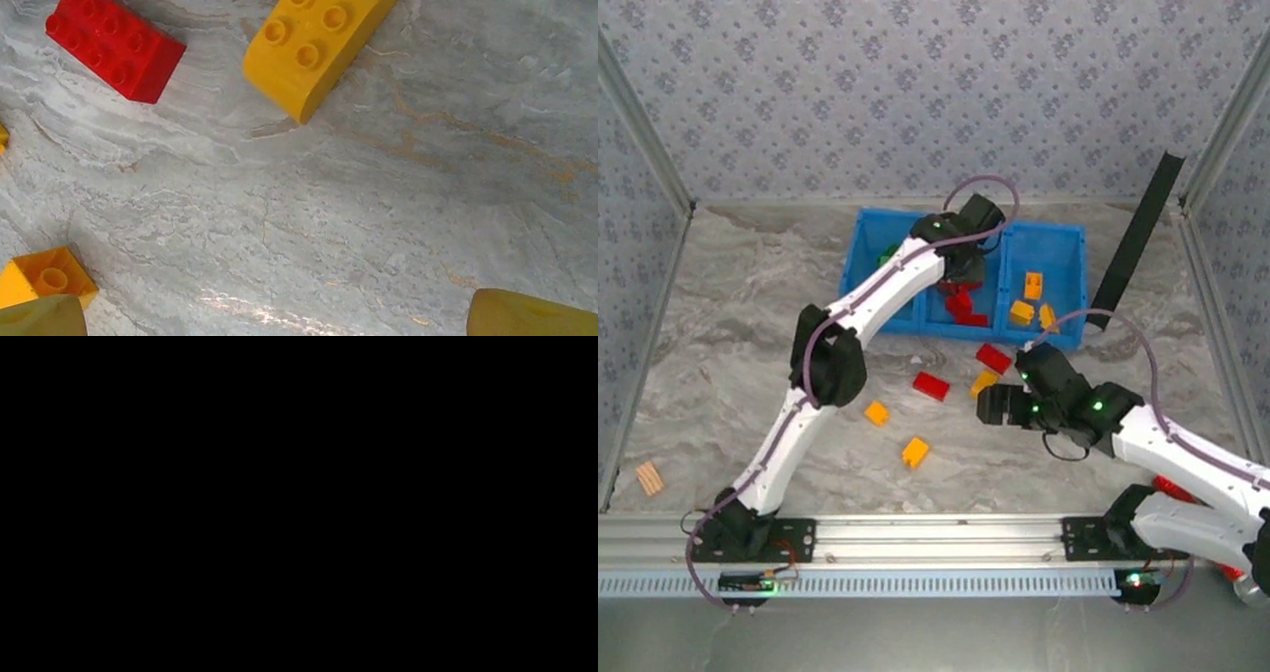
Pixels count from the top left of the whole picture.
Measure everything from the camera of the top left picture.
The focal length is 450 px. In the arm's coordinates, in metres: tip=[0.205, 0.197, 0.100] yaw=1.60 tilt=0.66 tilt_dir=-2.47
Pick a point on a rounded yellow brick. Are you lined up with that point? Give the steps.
Rounded yellow brick: pixel (319, 28)
Where the gripper would land if it went straight down: (369, 250)
Gap right in the image ~ -0.010 m
Gap up in the image ~ 0.082 m
Image right, in the arm's axes = (cos(yaw), sin(yaw)) = (cos(1.60), sin(1.60)) = (-0.029, 1.000)
Image up, in the arm's axes = (-sin(yaw), cos(yaw)) = (-1.000, -0.029)
Move = gap right * image right + gap up * image up = -0.010 * (-0.029, 1.000) + 0.082 * (-1.000, -0.029) = (-0.082, -0.012) m
Target = tip + move = (0.205, 0.197) + (-0.082, -0.012) = (0.123, 0.185) m
Distance to move = sqrt((-0.082)**2 + (-0.012)**2) = 0.083 m
Lined up (within 0.02 m)? 0.083 >= 0.02, so no
